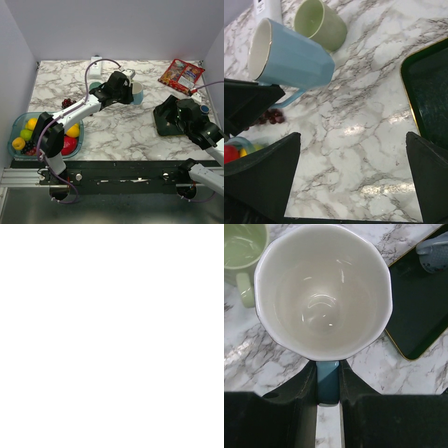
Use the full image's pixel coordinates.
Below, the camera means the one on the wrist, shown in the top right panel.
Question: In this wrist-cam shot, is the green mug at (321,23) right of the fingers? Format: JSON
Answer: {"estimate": false}

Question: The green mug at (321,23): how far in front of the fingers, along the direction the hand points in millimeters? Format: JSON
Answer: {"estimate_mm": 281}

